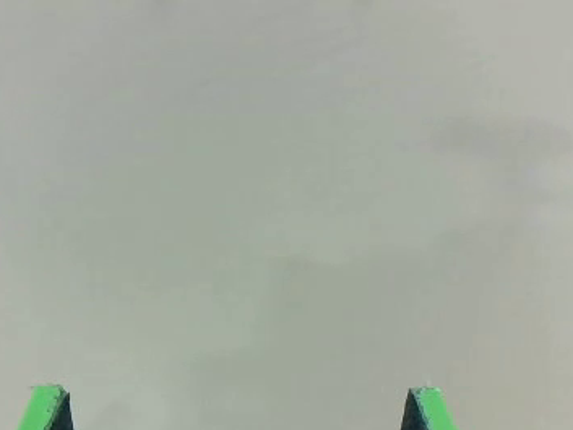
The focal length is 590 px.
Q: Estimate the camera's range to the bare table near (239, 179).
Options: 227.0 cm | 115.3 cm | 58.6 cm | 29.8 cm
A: 29.8 cm
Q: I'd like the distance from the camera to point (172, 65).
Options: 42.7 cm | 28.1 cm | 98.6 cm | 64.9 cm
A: 28.1 cm
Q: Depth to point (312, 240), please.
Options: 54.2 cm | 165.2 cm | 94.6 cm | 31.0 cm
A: 31.0 cm
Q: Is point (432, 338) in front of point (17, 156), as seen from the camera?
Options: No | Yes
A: No
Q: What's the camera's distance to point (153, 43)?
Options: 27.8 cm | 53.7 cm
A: 27.8 cm
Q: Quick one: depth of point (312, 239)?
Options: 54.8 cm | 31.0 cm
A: 31.0 cm
